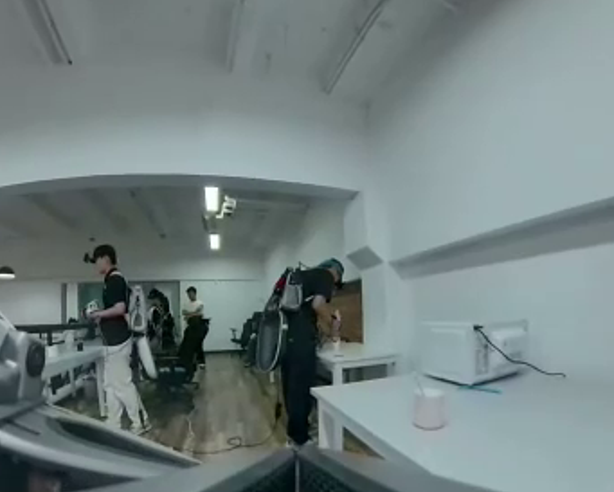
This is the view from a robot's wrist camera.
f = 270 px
Query: is the spot at x=393, y=390 behind the spot at x=368, y=307 depth-wise
Result: nope
Query: Need to know the nearer one: the spot at x=323, y=127 or the spot at x=132, y=107.
Result: the spot at x=132, y=107
Query: How much depth separates the spot at x=388, y=141 from the spot at x=148, y=236 (metres)?
Result: 3.42 m
